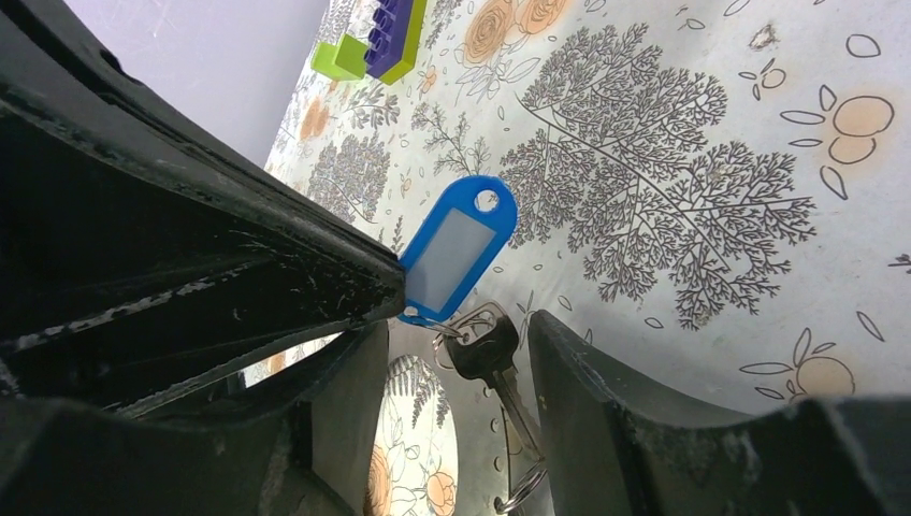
Prompt: If the photo is cropped starting at the lower edge, would the blue tag near (458, 249) be removed before the black-headed key near (486, 348)?
Response: no

Prompt: If the photo were read like a map with north at the top, which of the blue tag near (458, 249) or the black-headed key near (486, 348) would be further south?
Response: the black-headed key

